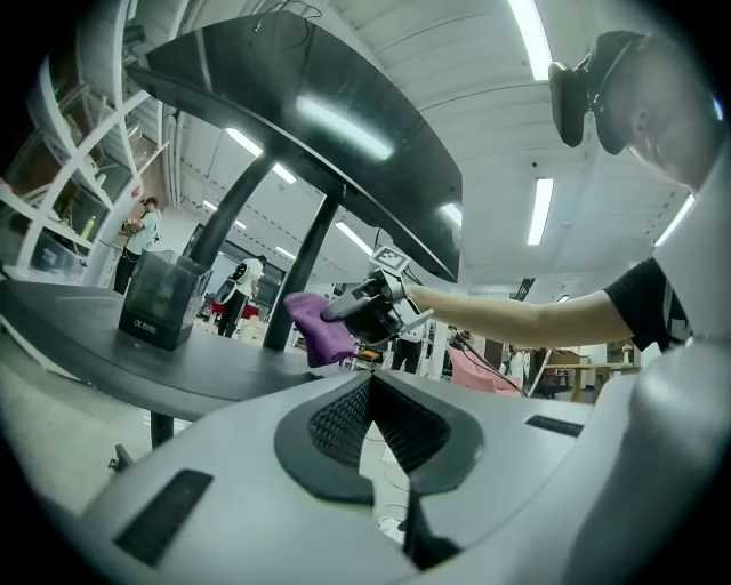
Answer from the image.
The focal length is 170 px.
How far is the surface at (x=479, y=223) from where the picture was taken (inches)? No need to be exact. 98
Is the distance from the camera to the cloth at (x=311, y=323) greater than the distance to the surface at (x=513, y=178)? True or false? False
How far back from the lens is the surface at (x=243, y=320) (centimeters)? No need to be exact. 298
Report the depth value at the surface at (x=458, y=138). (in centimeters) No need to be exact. 143
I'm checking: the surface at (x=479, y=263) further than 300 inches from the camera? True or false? False
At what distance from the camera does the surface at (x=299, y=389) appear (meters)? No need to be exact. 0.08
